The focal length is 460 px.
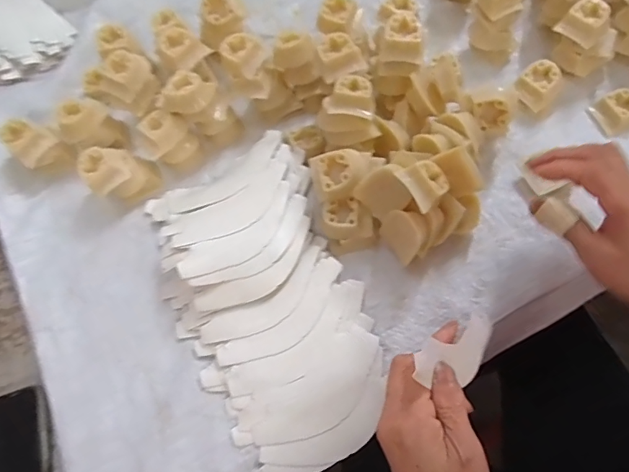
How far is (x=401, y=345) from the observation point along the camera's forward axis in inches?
14.13

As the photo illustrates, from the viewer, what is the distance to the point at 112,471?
0.348 meters

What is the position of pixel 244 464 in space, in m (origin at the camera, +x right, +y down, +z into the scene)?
(-0.050, 0.171, 0.339)

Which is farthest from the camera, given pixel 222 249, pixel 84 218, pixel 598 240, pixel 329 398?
pixel 84 218

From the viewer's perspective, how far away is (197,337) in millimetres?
386

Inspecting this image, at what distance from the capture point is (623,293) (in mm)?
282

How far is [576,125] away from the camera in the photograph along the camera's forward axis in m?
0.429

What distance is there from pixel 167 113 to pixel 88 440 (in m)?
0.282

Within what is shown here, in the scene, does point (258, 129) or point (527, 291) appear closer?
point (527, 291)

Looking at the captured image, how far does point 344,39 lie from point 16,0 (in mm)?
414

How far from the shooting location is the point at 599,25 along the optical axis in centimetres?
40.2

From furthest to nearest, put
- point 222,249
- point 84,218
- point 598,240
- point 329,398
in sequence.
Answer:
point 84,218
point 222,249
point 329,398
point 598,240

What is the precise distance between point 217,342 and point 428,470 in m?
0.197

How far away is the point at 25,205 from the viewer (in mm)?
467

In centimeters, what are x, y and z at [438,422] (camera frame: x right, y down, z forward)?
(7.4, 11.1, 25.7)

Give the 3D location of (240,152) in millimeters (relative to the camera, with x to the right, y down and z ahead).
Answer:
(-69, -81, 473)

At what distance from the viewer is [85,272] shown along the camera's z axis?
0.438m

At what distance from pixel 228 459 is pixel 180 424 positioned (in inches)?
1.87

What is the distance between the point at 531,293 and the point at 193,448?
295mm

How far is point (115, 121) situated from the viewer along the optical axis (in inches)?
19.57

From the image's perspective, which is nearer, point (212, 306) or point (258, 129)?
point (212, 306)

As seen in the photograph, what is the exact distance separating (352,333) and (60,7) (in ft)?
1.762
